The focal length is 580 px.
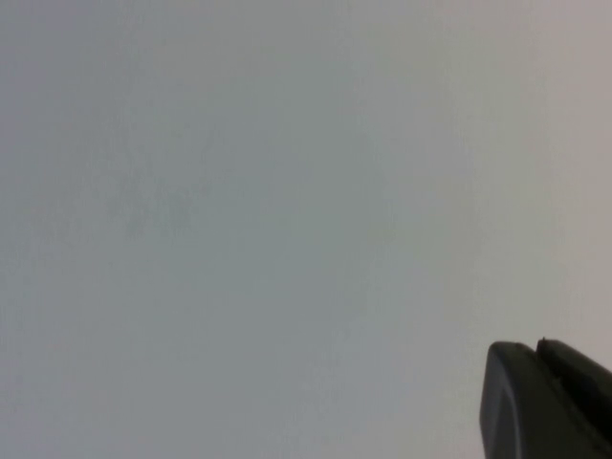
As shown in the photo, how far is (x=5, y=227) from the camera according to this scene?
1.266 feet

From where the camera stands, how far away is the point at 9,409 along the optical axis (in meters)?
0.39

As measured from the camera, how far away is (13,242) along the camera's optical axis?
38.6 centimetres

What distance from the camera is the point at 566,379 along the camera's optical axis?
9.6 centimetres

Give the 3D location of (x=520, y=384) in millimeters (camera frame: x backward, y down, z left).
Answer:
(-94, 24, -34)

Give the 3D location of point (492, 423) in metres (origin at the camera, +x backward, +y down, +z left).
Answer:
(-0.110, 0.035, -0.034)

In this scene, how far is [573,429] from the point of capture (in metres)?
0.08

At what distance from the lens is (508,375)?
0.10 meters

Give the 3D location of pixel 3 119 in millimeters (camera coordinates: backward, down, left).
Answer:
(-383, -76, 199)

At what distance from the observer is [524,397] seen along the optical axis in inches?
3.55

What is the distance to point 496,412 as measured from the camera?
10.7 cm

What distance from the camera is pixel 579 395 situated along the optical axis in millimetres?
93
